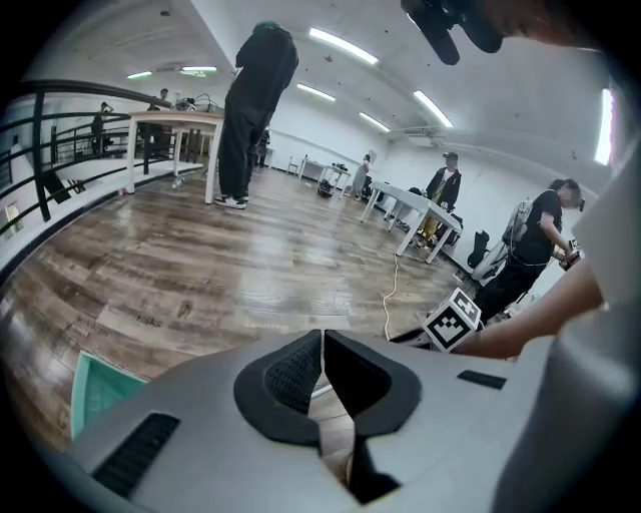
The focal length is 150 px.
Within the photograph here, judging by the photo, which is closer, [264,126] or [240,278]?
[240,278]

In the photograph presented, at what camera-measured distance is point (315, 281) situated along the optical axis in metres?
0.853

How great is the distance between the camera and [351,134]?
5.192 m

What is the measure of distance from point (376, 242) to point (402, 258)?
0.389 m

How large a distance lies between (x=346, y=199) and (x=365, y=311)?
4.369 metres

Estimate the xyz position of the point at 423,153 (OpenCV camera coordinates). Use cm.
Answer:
(366.0, -365.5, 421.8)

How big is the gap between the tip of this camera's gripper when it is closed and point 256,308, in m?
0.557

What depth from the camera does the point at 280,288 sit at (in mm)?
711

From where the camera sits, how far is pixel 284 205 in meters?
1.834

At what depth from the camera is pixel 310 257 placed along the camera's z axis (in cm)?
104.8

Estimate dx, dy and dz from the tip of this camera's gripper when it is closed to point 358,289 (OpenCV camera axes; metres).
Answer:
(0.228, 0.161, 0.828)

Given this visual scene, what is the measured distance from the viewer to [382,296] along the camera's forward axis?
3.171ft

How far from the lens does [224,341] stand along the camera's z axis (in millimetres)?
413

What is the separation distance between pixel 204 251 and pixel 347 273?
88.9 cm

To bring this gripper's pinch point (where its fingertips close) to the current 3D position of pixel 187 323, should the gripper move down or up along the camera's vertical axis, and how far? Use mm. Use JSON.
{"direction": "down", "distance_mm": 179}

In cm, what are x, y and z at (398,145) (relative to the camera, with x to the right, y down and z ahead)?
(337.1, -481.1, 535.4)

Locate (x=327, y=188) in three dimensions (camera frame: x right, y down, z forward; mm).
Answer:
(155, -1737, 3746)

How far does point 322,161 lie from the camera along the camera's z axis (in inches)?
226.41

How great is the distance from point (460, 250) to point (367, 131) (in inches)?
224.97

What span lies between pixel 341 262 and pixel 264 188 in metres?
1.924

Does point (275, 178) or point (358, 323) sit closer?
point (358, 323)

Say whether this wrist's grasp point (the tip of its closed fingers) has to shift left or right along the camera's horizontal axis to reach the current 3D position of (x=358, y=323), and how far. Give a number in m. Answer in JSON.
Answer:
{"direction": "right", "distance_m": 0.174}

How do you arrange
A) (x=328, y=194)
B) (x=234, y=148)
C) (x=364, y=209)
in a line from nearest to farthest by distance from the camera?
(x=234, y=148)
(x=328, y=194)
(x=364, y=209)

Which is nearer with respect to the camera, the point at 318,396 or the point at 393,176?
the point at 318,396

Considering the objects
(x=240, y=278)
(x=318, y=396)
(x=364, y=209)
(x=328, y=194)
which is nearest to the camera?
(x=318, y=396)

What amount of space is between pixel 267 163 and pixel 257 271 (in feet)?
20.786

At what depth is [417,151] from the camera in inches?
175.38
